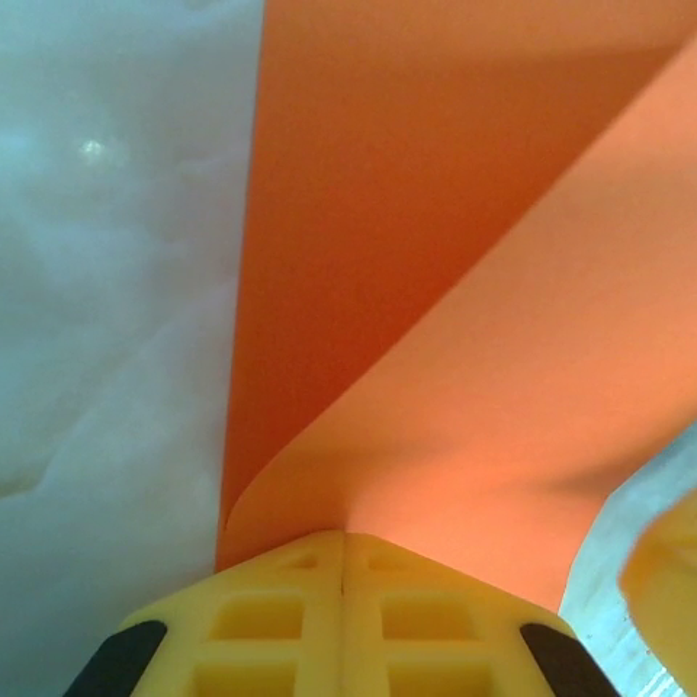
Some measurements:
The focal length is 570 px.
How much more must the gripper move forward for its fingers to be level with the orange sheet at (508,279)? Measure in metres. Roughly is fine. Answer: 0.02 metres
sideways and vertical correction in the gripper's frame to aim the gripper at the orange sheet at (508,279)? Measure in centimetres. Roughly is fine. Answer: 3 centimetres to the right / 4 centimetres up
